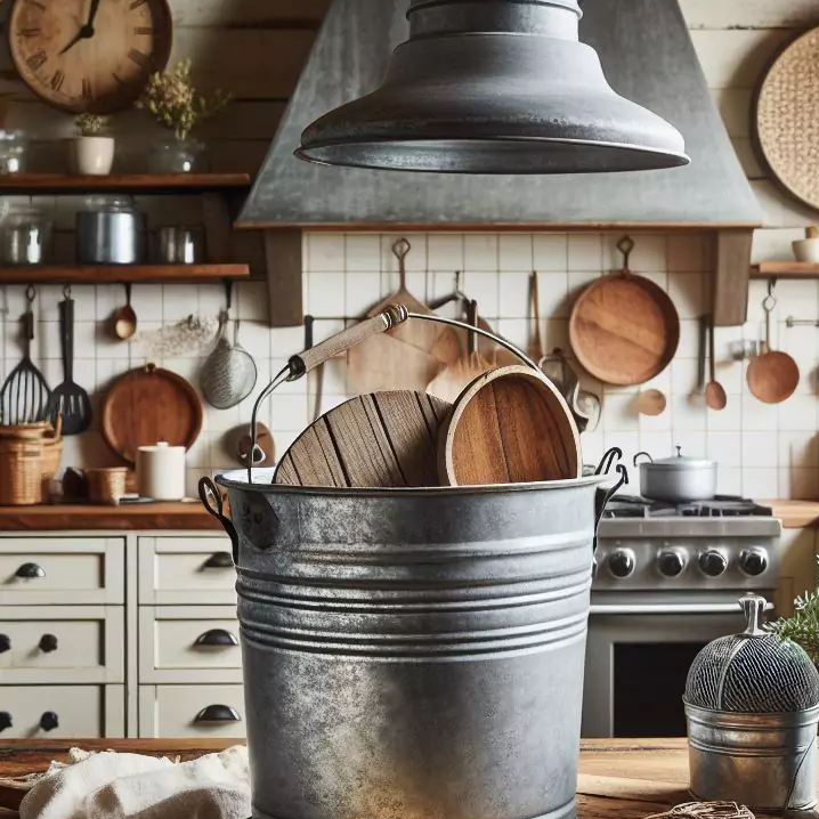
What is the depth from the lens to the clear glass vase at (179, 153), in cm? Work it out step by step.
Edge pixels: (148, 156), (203, 156)
True size across the line of sight ≈ 16.7 cm
Size in pixels = 203 − 148 = 55 px
Focal length ≈ 1390 px
Depth = focal length × true size / size in pixels = 1390 × 16.7 / 55 = 422.1 cm
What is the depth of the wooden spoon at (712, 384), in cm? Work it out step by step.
Edge pixels: (709, 323), (724, 408)
True size across the line of sight ≈ 27.5 cm
Size in pixels = √((724 − 709)² + (408 − 323)²) = 86 px
Depth = focal length × true size / size in pixels = 1390 × 27.5 / 86 = 444.5 cm
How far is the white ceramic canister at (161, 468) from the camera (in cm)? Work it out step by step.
Edge pixels: (161, 441), (161, 500)
True size across the line of sight ≈ 17.3 cm
Size in pixels = 500 − 441 = 59 px
Depth = focal length × true size / size in pixels = 1390 × 17.3 / 59 = 407.6 cm
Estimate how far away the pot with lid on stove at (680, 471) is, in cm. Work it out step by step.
Edge pixels: (638, 473), (717, 473)
True size across the line of sight ≈ 22.3 cm
Size in pixels = 717 − 638 = 79 px
Depth = focal length × true size / size in pixels = 1390 × 22.3 / 79 = 392.4 cm
